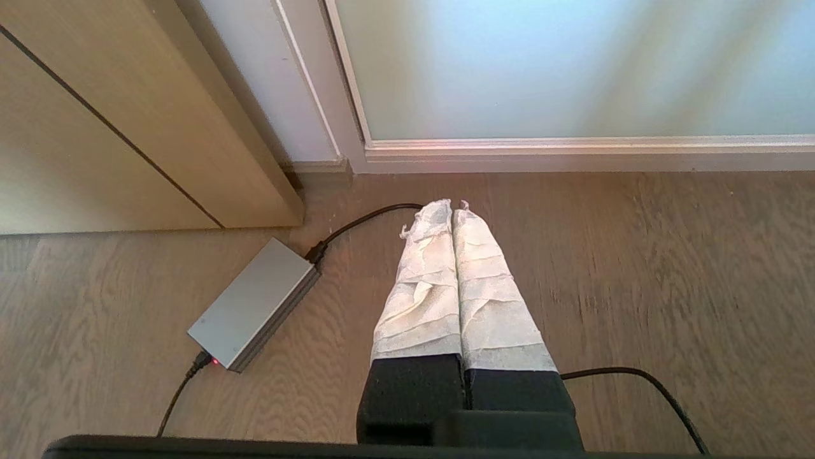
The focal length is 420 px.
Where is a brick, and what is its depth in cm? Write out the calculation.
Pixel: (255, 303)
Edge pixels: (210, 355), (299, 255)
Span in the image = √((299 − 210)² + (355 − 255)²) = 134 px
Actual span ≈ 21.3 cm
Depth = focal length × actual span / span in the image = 420 × 21.3 / 134 = 66.8 cm
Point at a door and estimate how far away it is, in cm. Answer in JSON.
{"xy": [559, 64], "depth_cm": 61.3}
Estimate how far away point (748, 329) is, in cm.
67.6
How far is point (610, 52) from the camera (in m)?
0.588
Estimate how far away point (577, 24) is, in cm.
55.0
